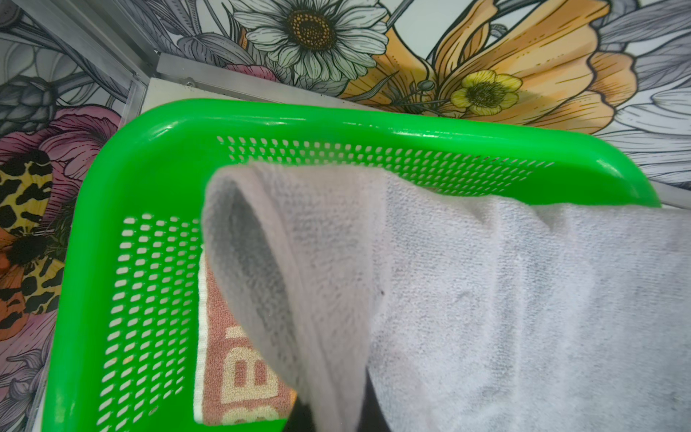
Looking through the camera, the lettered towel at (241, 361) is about 0.19 m away.
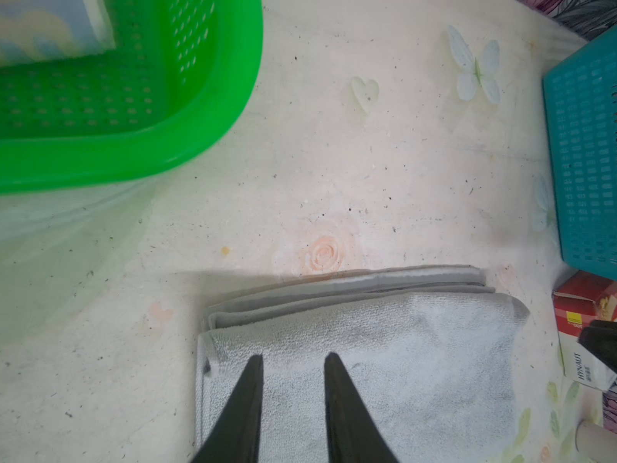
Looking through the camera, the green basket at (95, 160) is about 0.09 m away.
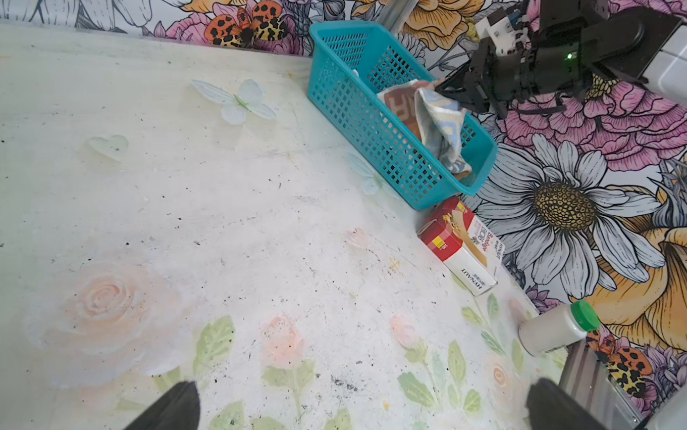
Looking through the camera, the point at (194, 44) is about 0.56 m away.
